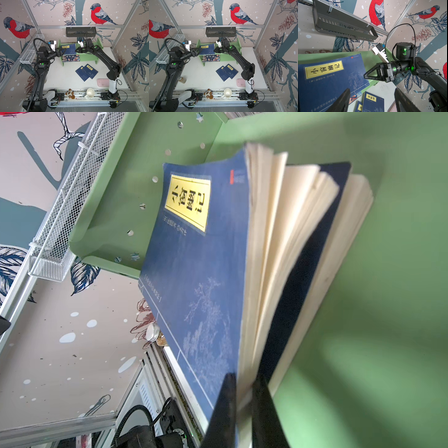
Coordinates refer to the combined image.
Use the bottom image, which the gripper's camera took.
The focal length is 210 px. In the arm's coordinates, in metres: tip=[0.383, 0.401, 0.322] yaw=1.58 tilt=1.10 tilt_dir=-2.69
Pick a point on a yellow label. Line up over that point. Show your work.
Yellow label: at (188, 203)
Where the gripper would land: (274, 381)
Offset right in the picture ≈ -0.044 m
Offset up in the picture ≈ 0.118 m
Picture right, in the arm's axes = (cos(yaw), sin(yaw)) = (cos(1.58), sin(1.58)) = (-0.009, 1.000)
Picture up, in the arm's axes = (-sin(yaw), cos(yaw)) = (-1.000, -0.009)
Move = offset right · picture right + offset up · picture up = -0.044 · (-0.009, 1.000) + 0.118 · (-1.000, -0.009) = (-0.118, -0.045) m
Goal = tip + move = (0.383, 0.401) + (-0.118, -0.045) = (0.265, 0.356) m
Distance to move = √((-0.118)² + (-0.045)²) = 0.126 m
Lined up already (within 0.02 m)? 0.126 ≥ 0.02, so no
